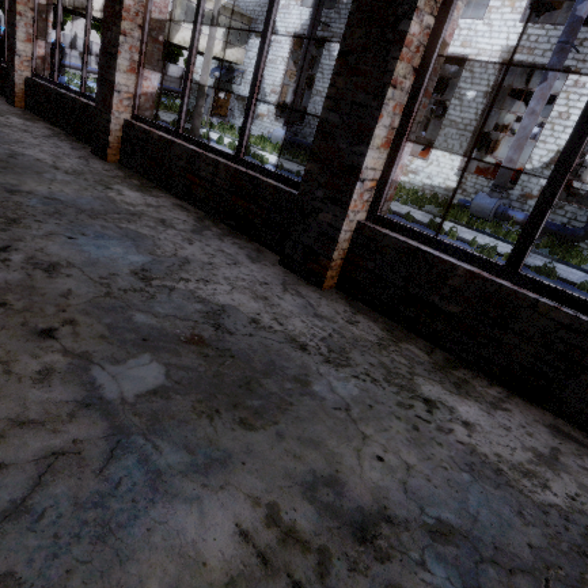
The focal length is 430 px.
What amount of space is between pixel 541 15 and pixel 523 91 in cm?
848

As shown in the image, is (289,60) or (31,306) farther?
(289,60)

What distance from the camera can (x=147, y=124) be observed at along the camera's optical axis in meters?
6.24

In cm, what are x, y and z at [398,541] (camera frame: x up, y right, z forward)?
(-101, 42, 186)

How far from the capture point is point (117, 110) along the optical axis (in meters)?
6.31

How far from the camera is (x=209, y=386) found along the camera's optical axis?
238 centimetres

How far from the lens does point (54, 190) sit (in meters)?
4.64

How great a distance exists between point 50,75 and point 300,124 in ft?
64.5

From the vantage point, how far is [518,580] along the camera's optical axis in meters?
1.87

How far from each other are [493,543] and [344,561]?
75cm

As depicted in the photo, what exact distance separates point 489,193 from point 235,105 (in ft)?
65.5

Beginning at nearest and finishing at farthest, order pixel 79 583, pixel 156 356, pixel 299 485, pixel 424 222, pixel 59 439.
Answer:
pixel 79 583 < pixel 59 439 < pixel 299 485 < pixel 156 356 < pixel 424 222

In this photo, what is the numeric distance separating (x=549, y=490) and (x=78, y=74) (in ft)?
177

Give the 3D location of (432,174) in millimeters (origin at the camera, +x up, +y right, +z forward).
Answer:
(6291, 7132, 23358)

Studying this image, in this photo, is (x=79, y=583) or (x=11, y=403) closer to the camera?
(x=79, y=583)

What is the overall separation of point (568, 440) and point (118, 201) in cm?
473

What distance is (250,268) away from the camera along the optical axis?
4160 millimetres

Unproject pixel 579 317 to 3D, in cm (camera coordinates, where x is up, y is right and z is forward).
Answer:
(-15, 186, 306)

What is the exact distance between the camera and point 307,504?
1.88 metres

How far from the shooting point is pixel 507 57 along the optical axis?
2048cm

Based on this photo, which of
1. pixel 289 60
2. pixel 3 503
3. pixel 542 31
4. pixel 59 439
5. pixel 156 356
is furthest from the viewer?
pixel 289 60

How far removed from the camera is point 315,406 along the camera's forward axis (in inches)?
98.6

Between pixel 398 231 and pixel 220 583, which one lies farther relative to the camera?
pixel 398 231
